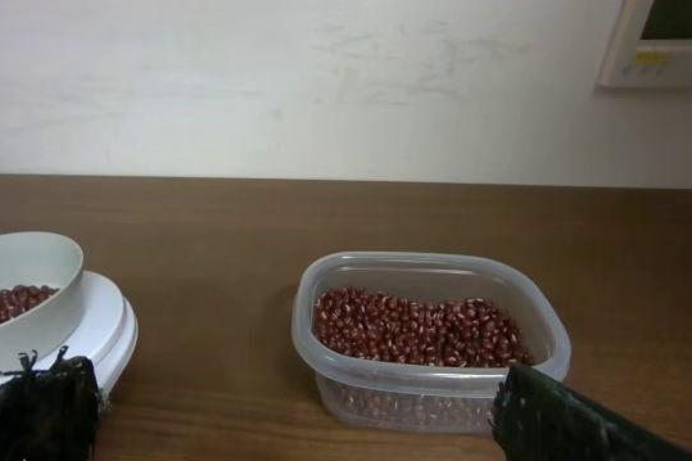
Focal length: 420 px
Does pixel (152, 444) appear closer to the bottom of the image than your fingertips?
Yes.
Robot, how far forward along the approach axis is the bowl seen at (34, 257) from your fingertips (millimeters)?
It's 213 millimeters.
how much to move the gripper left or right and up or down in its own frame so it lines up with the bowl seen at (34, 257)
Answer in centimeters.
Move the gripper 21.3 centimeters left and 8.4 centimeters down.
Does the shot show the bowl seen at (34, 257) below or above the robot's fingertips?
In the shot, the bowl seen at (34, 257) is above the robot's fingertips.
